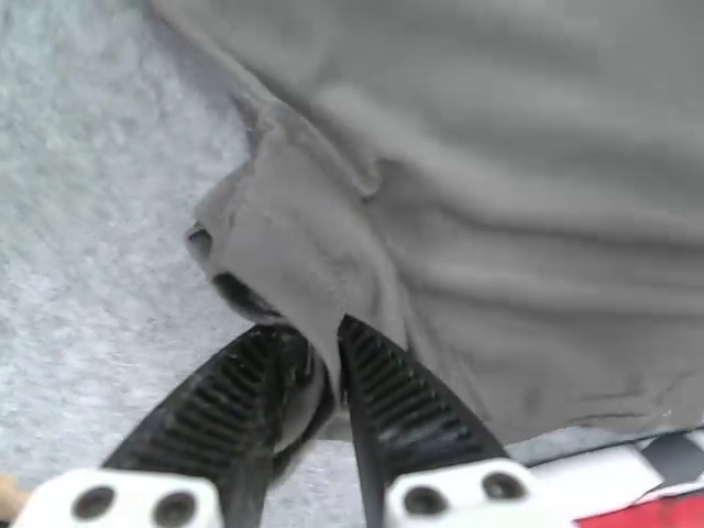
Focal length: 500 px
Q: In terms of distance to the camera, which is greater: pixel (x=131, y=381) or pixel (x=196, y=44)?
A: pixel (x=131, y=381)
Q: In terms of distance to the camera, which is greater: pixel (x=295, y=174) or pixel (x=267, y=378)?
A: pixel (x=295, y=174)
Q: In terms of distance to the camera, which is greater: pixel (x=196, y=234) or pixel (x=277, y=332)?
A: pixel (x=196, y=234)
Q: Find the depth of pixel (x=700, y=420). Use inches. Leave out the unit.
A: 7.1
Q: Roughly how far is pixel (x=131, y=381) from pixel (x=277, y=332) in the actual scene? Use inches. Leave out the unit.
A: 3.7
Q: Pixel (x=295, y=174) is how far from pixel (x=196, y=234)? Use inches. Leave out the unit.
A: 1.5
Q: Determine the distance from pixel (x=196, y=44) to pixel (x=700, y=420). Use inches. Leave out the unit.
A: 8.3
